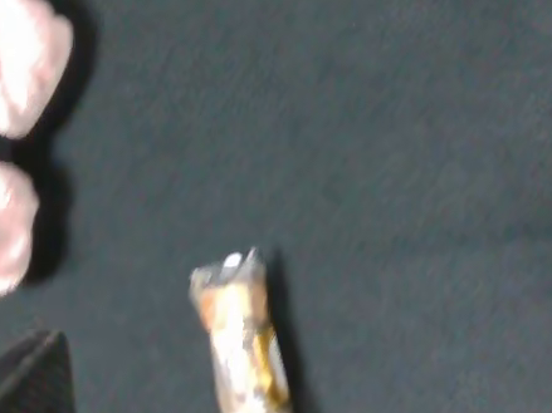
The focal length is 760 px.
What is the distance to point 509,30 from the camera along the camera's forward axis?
441mm

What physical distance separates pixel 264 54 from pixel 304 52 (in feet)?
0.081

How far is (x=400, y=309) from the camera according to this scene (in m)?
0.439

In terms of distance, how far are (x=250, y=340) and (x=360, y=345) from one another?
67mm

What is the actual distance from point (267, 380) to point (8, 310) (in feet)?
0.564

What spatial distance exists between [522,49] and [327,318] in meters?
0.193

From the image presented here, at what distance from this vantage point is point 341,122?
0.451 m

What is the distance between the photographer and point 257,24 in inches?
18.24

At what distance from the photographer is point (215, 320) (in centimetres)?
42.3

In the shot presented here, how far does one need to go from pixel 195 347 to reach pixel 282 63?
17.8 cm

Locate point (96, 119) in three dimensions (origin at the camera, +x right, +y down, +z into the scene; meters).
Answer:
(-0.111, -0.054, 0.474)

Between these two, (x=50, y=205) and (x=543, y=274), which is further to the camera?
(x=50, y=205)

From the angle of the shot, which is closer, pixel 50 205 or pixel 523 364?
pixel 523 364

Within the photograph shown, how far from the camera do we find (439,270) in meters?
0.438

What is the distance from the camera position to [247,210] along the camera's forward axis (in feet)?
1.497

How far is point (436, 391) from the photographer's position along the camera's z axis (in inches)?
17.06

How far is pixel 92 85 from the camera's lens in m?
0.476

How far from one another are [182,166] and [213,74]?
2.32 inches

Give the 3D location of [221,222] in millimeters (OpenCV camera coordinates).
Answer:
(-32, 10, 458)

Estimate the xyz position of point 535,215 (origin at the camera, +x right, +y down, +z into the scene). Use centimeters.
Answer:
(14.7, 0.5, 43.2)
